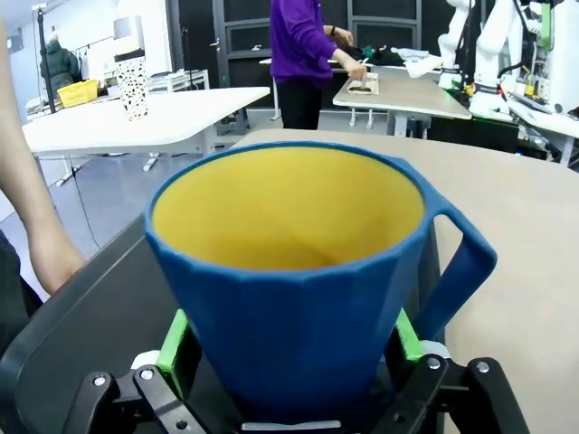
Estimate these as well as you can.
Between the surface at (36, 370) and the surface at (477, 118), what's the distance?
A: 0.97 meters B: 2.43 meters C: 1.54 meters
C: 1.54 meters
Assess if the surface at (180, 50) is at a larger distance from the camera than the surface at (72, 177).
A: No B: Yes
B: Yes
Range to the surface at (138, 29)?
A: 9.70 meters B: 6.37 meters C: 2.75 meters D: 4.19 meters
D: 4.19 meters
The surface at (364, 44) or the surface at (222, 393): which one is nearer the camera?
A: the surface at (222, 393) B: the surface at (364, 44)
A: the surface at (222, 393)
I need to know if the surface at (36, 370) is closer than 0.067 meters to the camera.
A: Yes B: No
B: No
